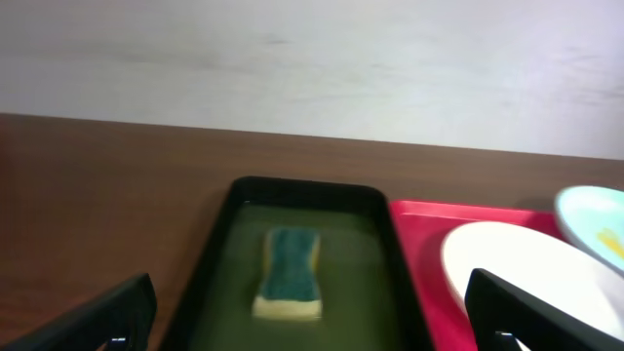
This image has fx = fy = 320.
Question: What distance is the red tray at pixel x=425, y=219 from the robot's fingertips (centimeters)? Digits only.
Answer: 35

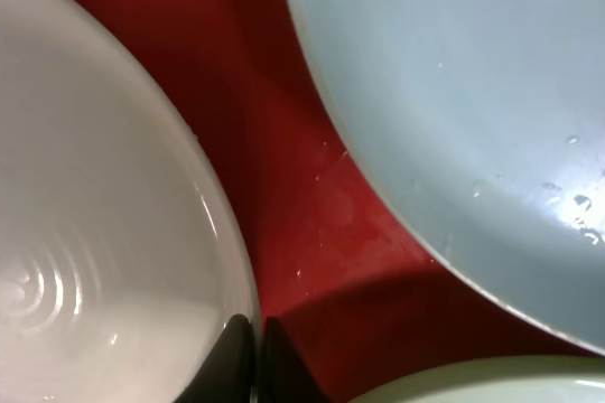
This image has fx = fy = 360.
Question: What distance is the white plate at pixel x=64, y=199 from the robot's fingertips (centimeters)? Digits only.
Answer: 7

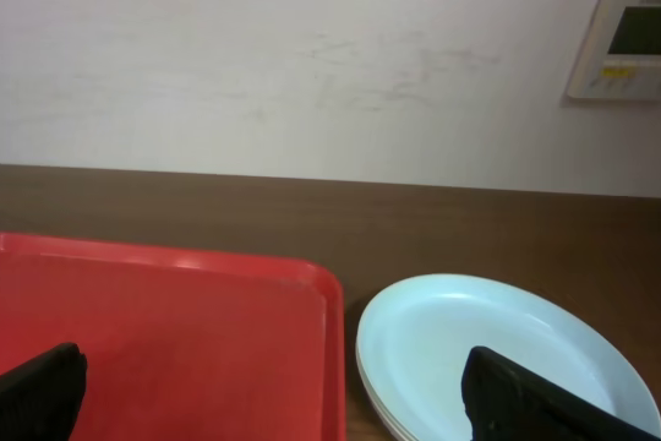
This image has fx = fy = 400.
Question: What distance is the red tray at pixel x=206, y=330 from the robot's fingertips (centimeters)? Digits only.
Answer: 25

